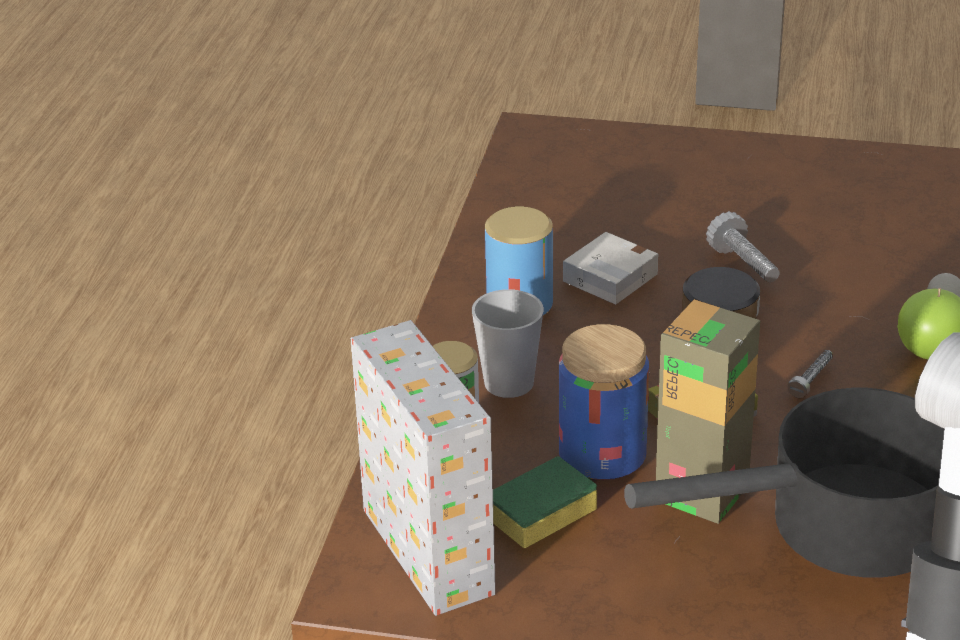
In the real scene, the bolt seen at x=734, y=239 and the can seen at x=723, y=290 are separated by 0.11 m, point to point.
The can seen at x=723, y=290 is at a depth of 2.13 m.
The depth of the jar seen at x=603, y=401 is 1.86 m.
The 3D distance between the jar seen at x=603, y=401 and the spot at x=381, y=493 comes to 0.23 m.
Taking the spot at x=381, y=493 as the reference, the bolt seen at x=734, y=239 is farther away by 0.40 m.
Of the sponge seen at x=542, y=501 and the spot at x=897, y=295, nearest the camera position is the sponge seen at x=542, y=501.
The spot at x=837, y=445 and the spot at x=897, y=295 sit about 0.32 m from each other.
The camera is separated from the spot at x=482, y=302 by 2.02 m.
